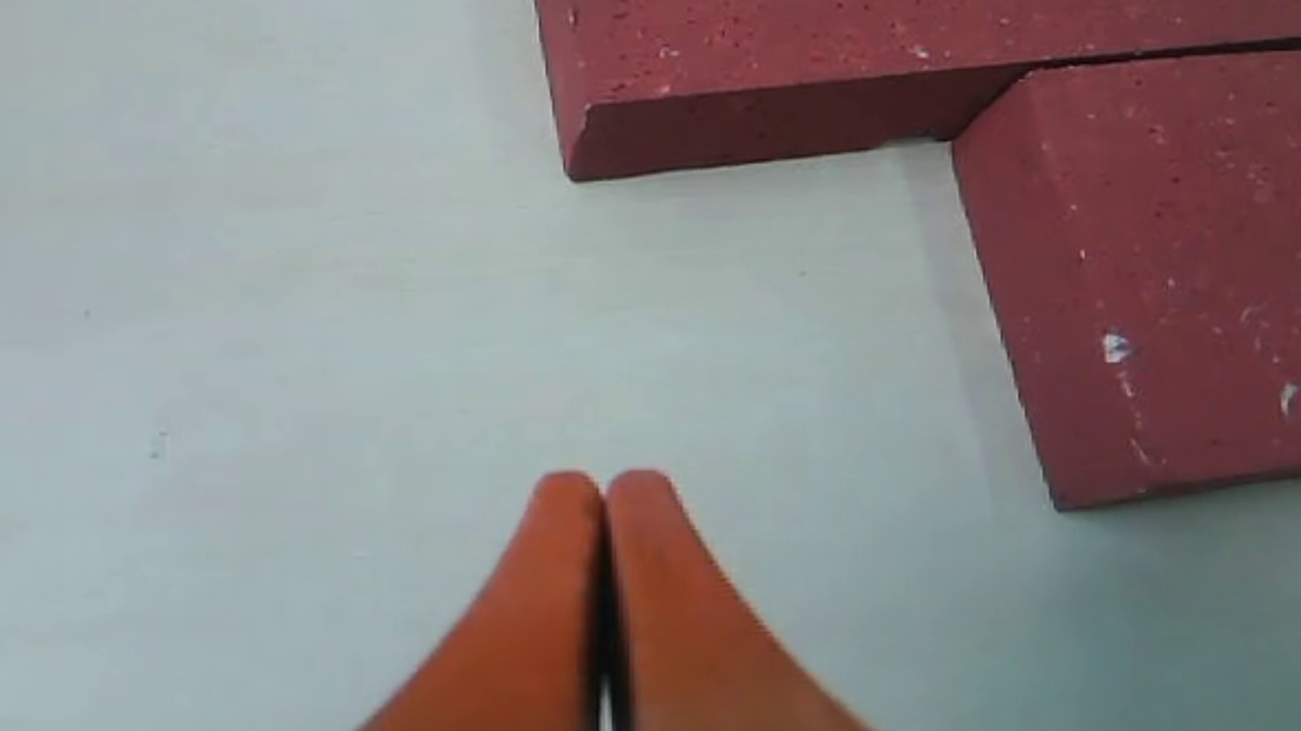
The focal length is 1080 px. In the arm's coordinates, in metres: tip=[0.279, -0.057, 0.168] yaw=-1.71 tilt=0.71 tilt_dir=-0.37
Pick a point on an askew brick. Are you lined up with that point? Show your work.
Askew brick: at (1132, 191)
Going straight down, the gripper lands at: (466, 604)
Error right in the image ≈ 0.173 m
Error up in the image ≈ 0.109 m
Image right, in the arm's axes = (cos(yaw), sin(yaw)) = (cos(-1.71), sin(-1.71)) = (-0.139, -0.990)
Image up, in the arm's axes = (-sin(yaw), cos(yaw)) = (0.990, -0.139)
Move = error right × image right + error up × image up = 0.173 × (-0.139, -0.990) + 0.109 × (0.990, -0.139) = (0.084, -0.186) m
Goal = tip + move = (0.279, -0.057) + (0.084, -0.186) = (0.363, -0.243) m
Distance to move = √(0.084² + (-0.186)²) = 0.204 m
Lined up (within 0.02 m)? 0.204 ≥ 0.02, so no
